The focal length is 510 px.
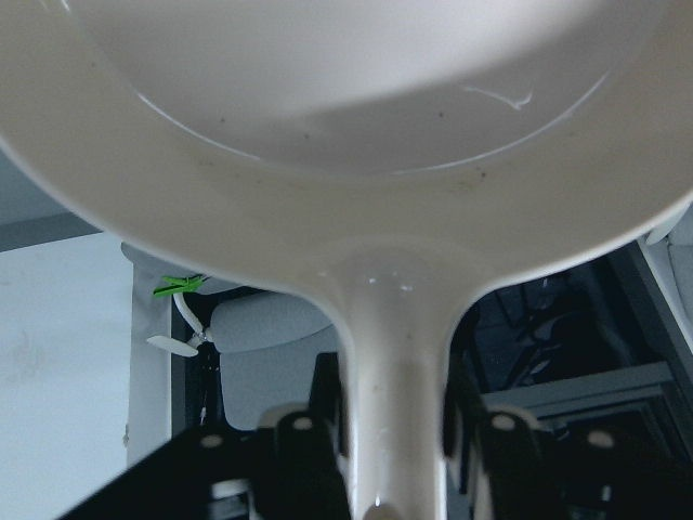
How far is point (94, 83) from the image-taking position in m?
0.16

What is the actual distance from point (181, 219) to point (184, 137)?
0.144 feet

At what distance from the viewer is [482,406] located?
12.0 centimetres

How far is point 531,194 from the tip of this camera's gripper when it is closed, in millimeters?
76

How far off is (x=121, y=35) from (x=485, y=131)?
12.7cm

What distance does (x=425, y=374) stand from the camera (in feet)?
0.44

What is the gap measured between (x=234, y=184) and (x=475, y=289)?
3.37 inches

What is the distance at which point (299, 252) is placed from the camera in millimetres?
150

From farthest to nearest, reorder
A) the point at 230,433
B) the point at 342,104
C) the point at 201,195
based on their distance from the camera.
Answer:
the point at 342,104, the point at 201,195, the point at 230,433

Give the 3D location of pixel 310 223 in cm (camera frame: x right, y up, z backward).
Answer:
(-1.5, 1.1, -16.3)

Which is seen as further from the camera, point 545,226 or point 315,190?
point 315,190

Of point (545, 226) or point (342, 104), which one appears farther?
point (342, 104)

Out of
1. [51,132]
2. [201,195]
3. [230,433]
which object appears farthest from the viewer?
[201,195]

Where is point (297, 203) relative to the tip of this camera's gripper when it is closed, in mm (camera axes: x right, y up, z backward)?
(-31, 57, -11)

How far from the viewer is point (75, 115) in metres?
0.15

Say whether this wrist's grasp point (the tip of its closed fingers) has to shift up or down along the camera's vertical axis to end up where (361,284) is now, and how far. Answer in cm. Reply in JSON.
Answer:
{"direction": "up", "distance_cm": 3.1}

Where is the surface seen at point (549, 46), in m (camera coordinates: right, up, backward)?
(0.068, 0.074, -0.176)

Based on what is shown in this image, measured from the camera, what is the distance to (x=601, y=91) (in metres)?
0.18

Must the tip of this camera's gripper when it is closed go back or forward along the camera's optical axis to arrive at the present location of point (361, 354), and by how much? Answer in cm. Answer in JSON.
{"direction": "back", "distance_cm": 2.4}

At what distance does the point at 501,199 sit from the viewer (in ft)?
0.55

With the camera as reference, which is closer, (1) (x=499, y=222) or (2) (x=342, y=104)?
(1) (x=499, y=222)

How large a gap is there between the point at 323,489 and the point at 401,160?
0.421ft

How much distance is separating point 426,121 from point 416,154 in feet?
0.04

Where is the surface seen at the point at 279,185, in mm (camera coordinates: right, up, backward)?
(-26, 25, -175)

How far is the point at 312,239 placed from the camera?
6.14 inches

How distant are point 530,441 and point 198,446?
0.218ft

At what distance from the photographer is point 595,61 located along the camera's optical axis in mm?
176
